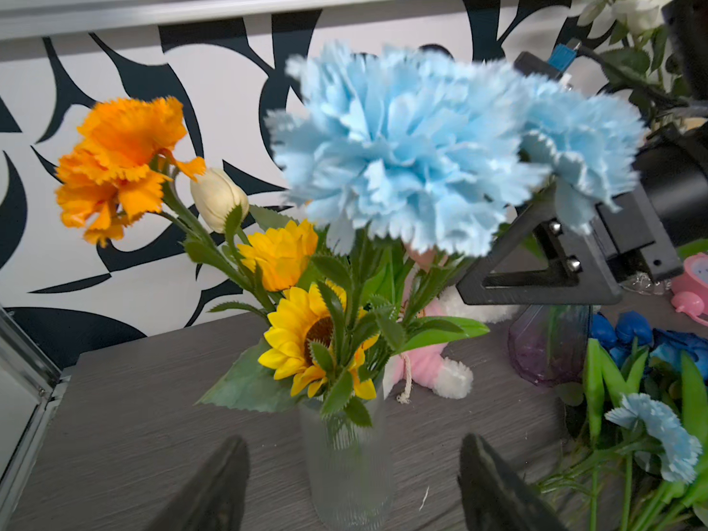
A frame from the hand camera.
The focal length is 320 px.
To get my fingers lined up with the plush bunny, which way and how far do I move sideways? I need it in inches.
4.4 inches to the right
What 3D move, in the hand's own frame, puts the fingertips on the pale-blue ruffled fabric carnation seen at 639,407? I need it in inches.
10.7 inches to the right / 6.1 inches down / 6.0 inches forward
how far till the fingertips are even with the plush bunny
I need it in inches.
approximately 9.3 inches
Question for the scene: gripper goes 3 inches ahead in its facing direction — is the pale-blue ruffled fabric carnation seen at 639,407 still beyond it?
yes
